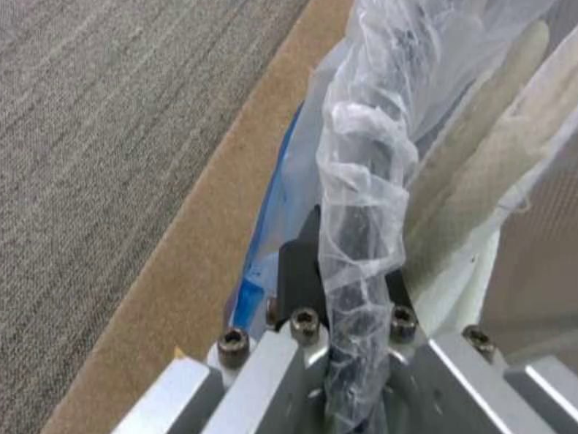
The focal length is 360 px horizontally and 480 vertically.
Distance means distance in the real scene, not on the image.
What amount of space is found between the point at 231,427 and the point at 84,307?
1.357ft

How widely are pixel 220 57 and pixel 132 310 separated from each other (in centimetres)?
35.7

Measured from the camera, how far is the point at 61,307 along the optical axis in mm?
405

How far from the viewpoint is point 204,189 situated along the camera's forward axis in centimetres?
49.6

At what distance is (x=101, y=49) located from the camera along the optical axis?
0.577 m

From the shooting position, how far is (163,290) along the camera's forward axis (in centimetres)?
42.8

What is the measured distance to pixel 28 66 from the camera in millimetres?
537

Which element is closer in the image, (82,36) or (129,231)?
(129,231)

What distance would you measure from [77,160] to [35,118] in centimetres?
8.2

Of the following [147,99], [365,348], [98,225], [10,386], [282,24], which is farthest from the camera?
[282,24]

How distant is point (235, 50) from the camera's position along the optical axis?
0.630 m

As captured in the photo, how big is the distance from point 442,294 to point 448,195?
0.102 ft

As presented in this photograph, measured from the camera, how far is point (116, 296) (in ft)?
1.382

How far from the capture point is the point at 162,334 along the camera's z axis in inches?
16.01

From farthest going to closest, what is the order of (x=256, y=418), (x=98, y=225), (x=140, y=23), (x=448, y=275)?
(x=140, y=23) > (x=98, y=225) > (x=448, y=275) > (x=256, y=418)

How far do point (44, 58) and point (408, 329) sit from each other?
63.9 centimetres

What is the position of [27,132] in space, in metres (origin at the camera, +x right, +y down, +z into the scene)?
(-0.356, -0.086, 0.492)

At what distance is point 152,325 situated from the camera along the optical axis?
0.409m

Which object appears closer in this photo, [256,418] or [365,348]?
[256,418]

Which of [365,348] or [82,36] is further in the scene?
[82,36]

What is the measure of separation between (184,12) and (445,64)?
0.621 m

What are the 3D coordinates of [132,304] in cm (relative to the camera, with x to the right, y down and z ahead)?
(-18.2, 7.6, 41.5)

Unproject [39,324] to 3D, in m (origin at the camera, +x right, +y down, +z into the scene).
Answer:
(-0.276, 0.089, 0.393)
